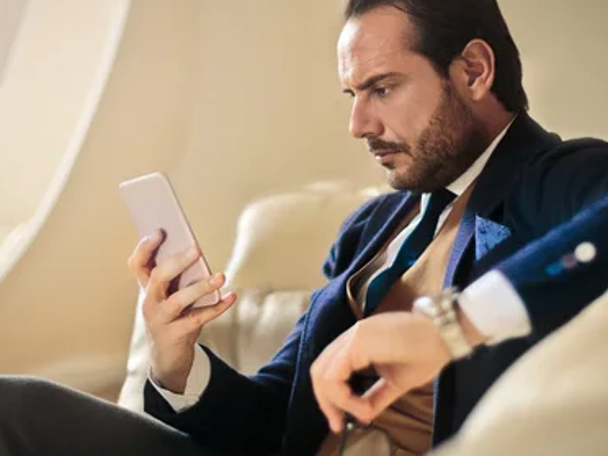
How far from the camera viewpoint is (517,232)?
0.93 metres

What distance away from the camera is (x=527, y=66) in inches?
61.7

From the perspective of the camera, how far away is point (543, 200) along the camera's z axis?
0.91 meters

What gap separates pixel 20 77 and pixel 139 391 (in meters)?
1.27

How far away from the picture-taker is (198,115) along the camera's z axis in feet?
7.13

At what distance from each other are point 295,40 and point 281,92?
0.12 meters

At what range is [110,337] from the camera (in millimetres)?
2035

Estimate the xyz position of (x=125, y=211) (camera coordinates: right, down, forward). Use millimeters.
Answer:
(-400, -37, 2042)

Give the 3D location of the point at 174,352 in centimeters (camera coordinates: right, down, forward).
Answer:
(-15, 15, 108)

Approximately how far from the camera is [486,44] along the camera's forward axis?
1.09 meters

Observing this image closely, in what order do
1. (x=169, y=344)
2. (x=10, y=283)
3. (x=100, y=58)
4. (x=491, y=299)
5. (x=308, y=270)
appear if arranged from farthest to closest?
(x=100, y=58) → (x=10, y=283) → (x=308, y=270) → (x=169, y=344) → (x=491, y=299)

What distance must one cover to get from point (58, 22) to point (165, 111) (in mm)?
547

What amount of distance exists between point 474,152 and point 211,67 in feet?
3.90

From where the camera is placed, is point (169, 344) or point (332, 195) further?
point (332, 195)

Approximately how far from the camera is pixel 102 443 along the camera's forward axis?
1012 millimetres

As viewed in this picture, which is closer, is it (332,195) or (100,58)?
(332,195)

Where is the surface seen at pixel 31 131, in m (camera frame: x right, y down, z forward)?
(-0.73, -0.26, 2.46)

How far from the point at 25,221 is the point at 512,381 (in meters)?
2.07

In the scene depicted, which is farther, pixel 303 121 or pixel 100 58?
pixel 100 58

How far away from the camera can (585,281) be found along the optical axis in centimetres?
71

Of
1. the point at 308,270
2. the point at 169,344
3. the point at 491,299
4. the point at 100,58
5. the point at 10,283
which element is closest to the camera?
the point at 491,299

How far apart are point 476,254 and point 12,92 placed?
1816 millimetres

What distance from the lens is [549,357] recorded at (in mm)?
580
